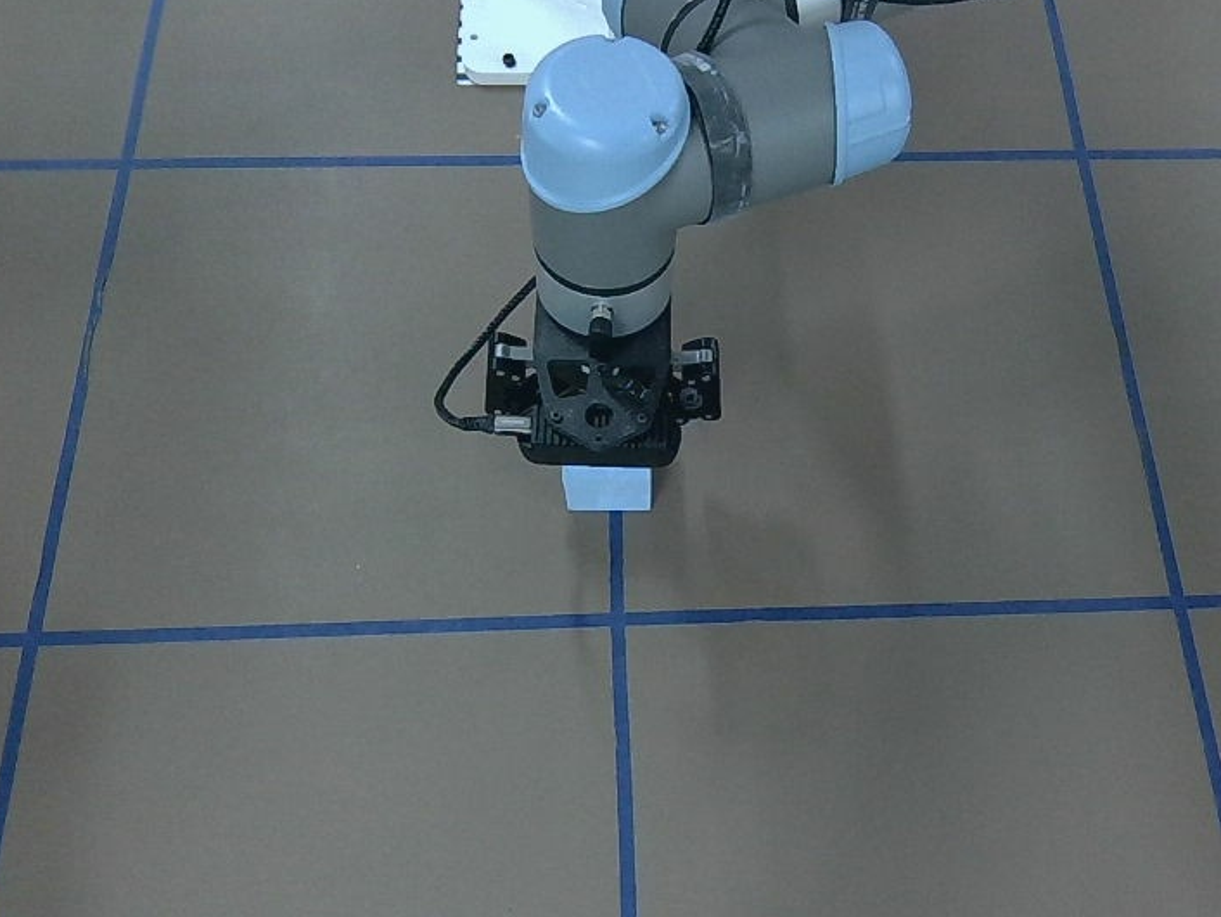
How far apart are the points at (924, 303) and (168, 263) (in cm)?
59.6
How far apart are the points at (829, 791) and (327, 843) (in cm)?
32.6
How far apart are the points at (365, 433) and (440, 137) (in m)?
0.281
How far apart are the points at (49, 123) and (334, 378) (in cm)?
34.7
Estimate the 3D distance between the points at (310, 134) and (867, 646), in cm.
62.3
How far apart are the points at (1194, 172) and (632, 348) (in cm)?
61.6
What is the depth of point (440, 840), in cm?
77.2
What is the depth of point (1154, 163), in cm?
102.2
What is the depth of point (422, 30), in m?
1.040
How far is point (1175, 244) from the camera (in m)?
0.992
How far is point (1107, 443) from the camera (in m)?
0.913
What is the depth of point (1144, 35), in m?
1.080
